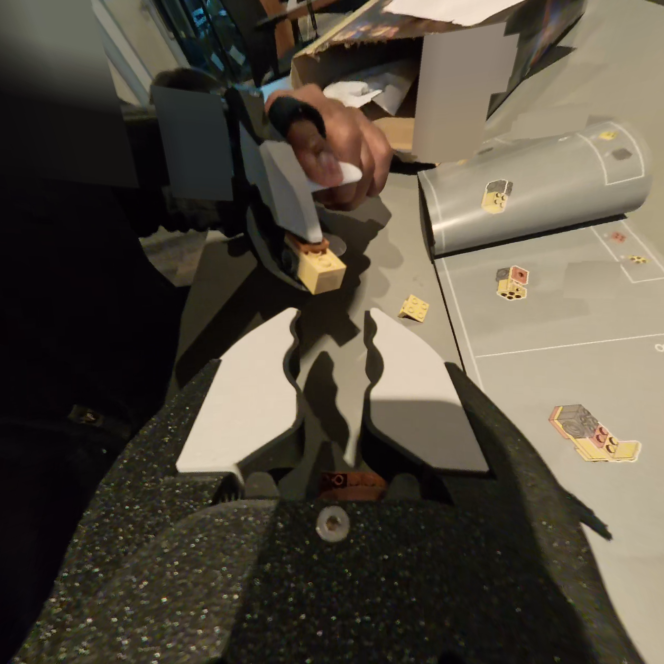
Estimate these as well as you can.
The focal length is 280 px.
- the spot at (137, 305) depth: 242 mm
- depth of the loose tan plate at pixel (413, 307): 200 mm
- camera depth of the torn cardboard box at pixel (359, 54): 381 mm
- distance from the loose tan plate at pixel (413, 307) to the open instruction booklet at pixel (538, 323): 76 mm
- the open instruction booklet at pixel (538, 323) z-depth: 172 mm
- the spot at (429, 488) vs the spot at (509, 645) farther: the spot at (429, 488)
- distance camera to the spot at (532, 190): 185 mm
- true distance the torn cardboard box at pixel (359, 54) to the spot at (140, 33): 3673 mm
